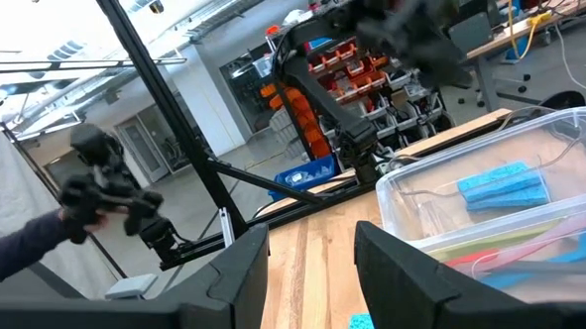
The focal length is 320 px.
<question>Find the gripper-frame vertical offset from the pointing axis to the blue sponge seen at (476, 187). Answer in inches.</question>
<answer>down by 4.3 in</answer>
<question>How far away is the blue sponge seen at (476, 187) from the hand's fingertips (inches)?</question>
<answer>16.7 in</answer>
